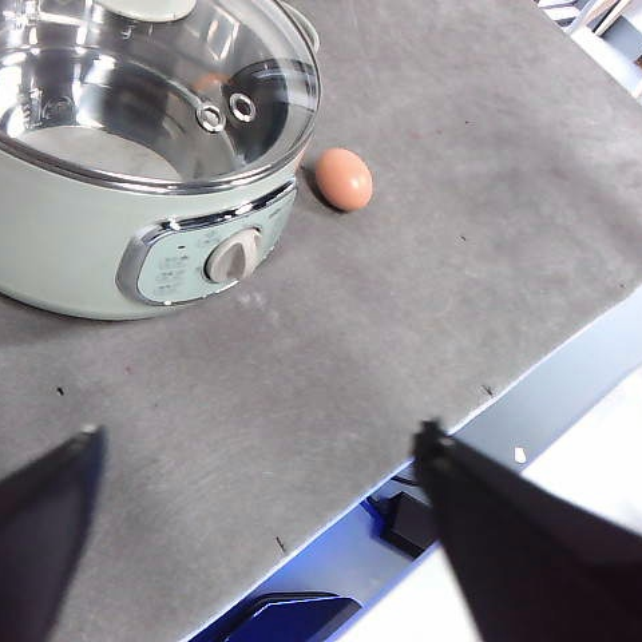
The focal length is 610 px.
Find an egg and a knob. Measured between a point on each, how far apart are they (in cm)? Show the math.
Egg: at (345, 181), depth ≈ 51.4 cm
Knob: at (234, 257), depth ≈ 34.5 cm
Difference across the image ≈ 12.0 cm
Depth difference = 51.4 - 34.5 = 16.9 cm
Distance = sqrt(difference across the image^2 + depth difference^2) = sqrt(12.0^2 + 16.9^2) = 20.7 cm
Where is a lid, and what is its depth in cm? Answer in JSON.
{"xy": [158, 100], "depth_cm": 45.5}
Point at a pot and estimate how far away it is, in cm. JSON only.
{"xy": [95, 153], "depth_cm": 45.8}
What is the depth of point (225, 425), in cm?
38.5
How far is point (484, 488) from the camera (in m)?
0.101
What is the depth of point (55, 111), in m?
0.449
